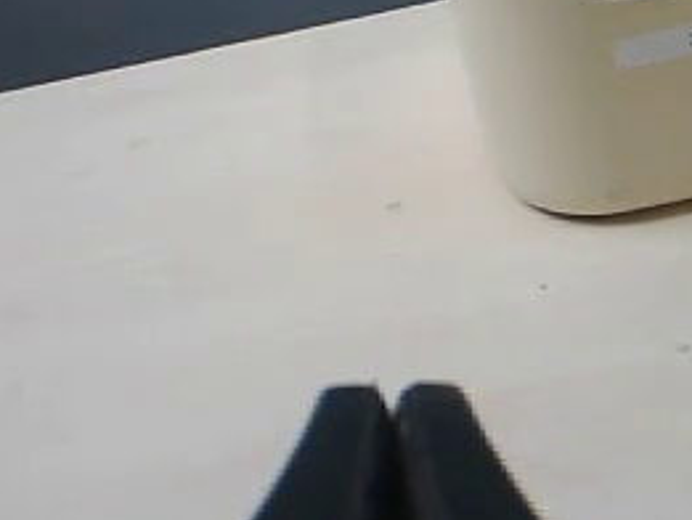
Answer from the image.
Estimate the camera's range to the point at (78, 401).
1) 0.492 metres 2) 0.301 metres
1
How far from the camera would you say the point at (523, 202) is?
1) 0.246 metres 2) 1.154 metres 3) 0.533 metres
3
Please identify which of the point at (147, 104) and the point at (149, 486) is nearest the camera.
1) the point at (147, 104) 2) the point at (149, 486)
2
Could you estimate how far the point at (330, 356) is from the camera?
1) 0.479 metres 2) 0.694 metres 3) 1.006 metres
1
